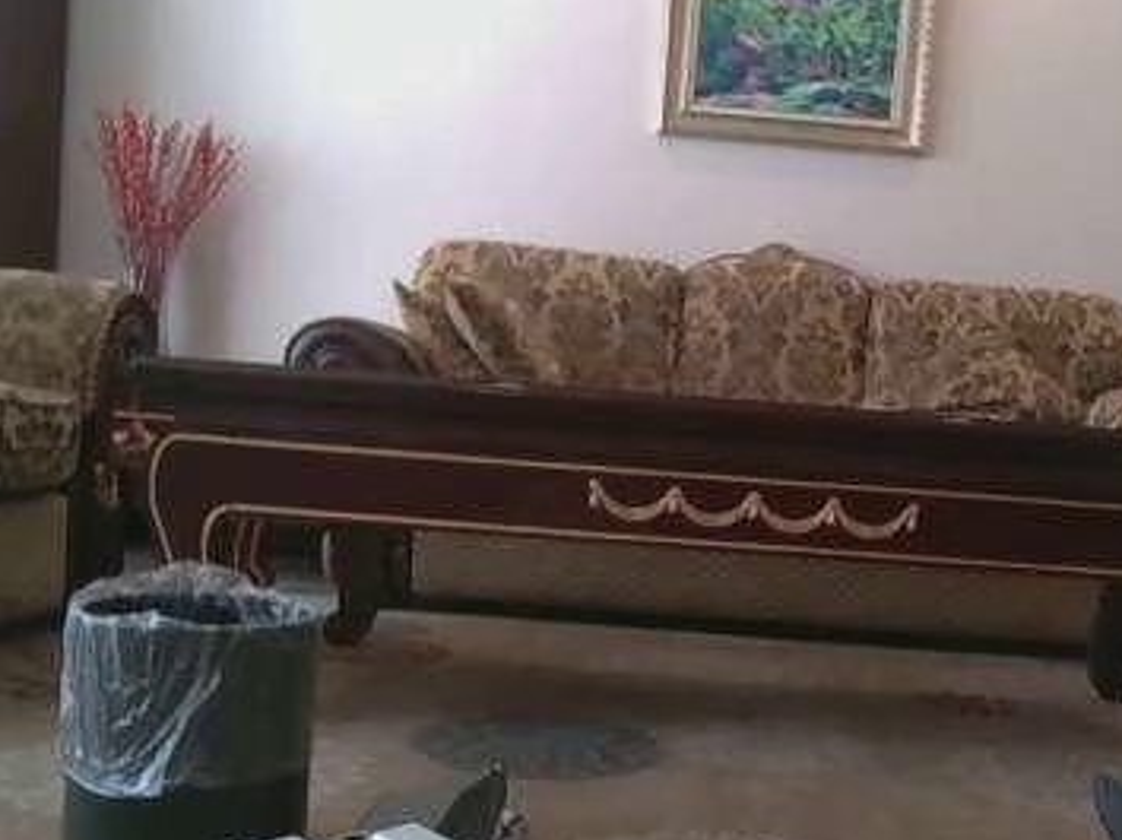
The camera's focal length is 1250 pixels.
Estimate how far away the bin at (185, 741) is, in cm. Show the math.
Real size ≈ 22.0 cm
Opposite edges: (57, 730), (312, 753)
Size in the image = √((312 − 57)² + (753 − 730)²) = 256 px
Distance = focal length × real size ÷ size in the image = 1250 × 22.0 ÷ 256 = 107.4 cm
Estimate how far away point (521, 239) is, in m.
3.739
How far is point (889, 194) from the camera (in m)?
3.746
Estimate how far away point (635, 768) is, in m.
1.698
